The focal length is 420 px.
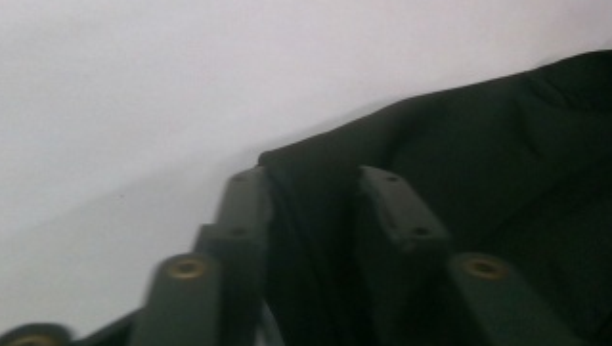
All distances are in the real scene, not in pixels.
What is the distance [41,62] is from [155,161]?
0.05 meters

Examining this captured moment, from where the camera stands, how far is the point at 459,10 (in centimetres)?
22.1

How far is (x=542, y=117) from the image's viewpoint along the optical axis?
0.663 ft

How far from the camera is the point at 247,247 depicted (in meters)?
0.07

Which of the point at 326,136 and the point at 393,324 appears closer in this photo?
the point at 393,324

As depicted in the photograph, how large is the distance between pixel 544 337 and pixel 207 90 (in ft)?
0.38

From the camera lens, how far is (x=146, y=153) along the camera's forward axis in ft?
0.40

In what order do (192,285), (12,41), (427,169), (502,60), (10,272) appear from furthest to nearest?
(502,60) → (427,169) → (12,41) → (10,272) → (192,285)

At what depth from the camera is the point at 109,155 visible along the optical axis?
0.12m

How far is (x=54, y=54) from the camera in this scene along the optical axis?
0.12m

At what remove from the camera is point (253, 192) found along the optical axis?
91 millimetres

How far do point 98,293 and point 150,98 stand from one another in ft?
0.20

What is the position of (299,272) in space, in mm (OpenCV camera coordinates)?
(-2, 24, 100)

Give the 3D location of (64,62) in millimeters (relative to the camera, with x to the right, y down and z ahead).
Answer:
(-76, -35, 124)

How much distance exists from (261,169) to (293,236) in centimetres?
2.1

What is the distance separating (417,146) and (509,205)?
0.04 metres

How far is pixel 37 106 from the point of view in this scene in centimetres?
11.5

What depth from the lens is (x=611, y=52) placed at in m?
0.24

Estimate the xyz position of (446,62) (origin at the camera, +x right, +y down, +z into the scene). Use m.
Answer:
(0.064, -0.051, 0.197)

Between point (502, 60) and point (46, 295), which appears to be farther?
point (502, 60)

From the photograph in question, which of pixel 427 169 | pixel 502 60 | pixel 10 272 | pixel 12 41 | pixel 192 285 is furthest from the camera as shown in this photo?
pixel 502 60

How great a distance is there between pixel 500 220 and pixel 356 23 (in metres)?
0.10

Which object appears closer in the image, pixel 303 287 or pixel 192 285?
pixel 192 285
